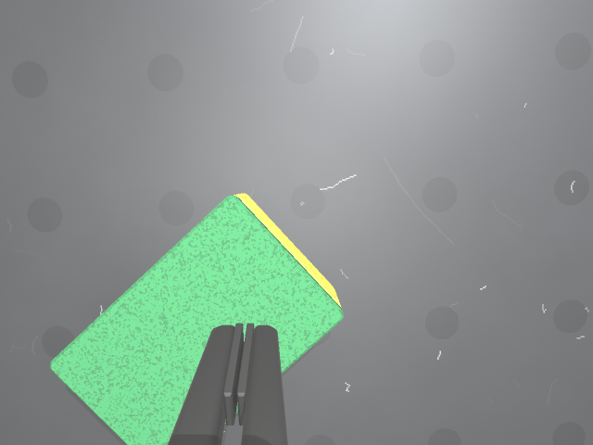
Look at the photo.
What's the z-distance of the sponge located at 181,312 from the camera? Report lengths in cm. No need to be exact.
15
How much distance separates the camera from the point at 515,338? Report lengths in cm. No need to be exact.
19
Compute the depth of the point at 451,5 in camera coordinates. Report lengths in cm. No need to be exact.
17
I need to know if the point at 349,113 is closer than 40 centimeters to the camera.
yes
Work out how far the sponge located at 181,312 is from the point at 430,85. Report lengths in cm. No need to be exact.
13
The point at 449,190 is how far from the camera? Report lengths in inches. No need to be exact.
7
